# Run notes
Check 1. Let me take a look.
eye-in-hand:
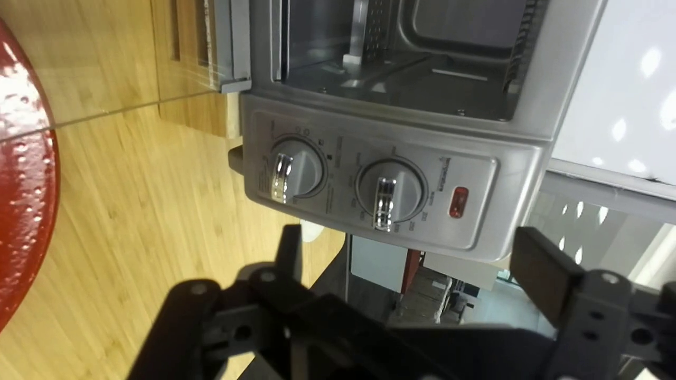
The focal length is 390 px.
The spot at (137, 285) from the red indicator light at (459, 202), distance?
About 25.6 cm apart.
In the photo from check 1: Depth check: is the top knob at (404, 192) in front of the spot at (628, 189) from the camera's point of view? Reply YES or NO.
YES.
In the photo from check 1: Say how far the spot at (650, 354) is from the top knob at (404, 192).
Around 12.4 cm, point to point.
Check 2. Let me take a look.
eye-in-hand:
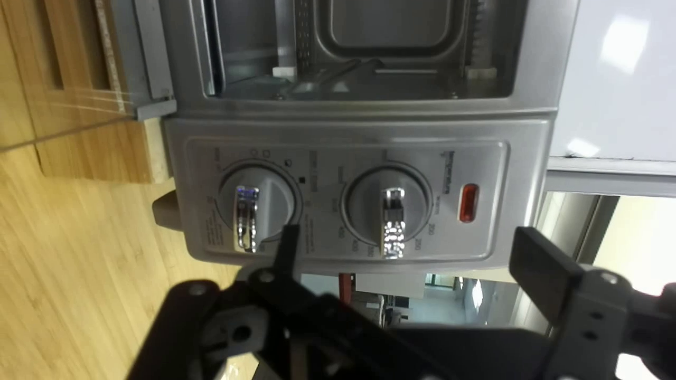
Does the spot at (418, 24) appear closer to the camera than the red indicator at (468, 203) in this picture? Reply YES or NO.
NO.
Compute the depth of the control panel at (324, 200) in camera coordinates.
The control panel at (324, 200) sits about 17.8 cm away.
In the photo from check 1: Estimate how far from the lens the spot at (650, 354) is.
Estimated at 11.5 cm.
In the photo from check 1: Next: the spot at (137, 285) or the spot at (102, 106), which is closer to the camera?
The spot at (102, 106) is closer.
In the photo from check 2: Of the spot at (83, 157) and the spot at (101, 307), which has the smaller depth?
The spot at (83, 157), I think.
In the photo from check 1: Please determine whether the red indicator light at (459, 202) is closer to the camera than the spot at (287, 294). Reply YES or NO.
NO.
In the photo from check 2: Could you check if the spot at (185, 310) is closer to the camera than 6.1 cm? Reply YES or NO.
NO.
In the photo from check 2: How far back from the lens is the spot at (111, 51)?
Its depth is about 15.3 cm.
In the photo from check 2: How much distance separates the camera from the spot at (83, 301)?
The depth is 23.2 cm.
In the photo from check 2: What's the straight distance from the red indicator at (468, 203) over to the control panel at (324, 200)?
Roughly 6.6 cm in a straight line.
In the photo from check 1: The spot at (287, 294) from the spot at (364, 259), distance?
Estimated: 327.4 cm.
